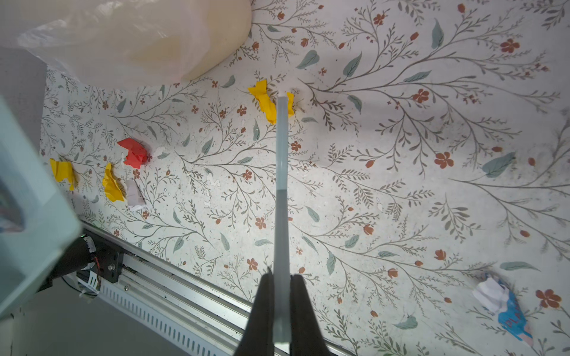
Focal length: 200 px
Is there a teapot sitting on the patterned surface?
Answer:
No, there isn't
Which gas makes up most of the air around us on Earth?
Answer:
Nitrogen
The white-and-blue scrap at (x=503, y=304): less than 40 centimetres from camera?
Answer:
yes
Of the point at (x=273, y=149) and the point at (x=116, y=200), which lies nearer to the camera?
Answer:
the point at (x=273, y=149)
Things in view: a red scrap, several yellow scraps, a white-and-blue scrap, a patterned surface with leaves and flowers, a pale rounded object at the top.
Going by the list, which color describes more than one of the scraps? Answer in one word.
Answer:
Yellow
Say which is nearer to the lens: the point at (x=261, y=324) or the point at (x=341, y=102).
Answer:
the point at (x=261, y=324)
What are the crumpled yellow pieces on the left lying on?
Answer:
A white surface with a floral pattern
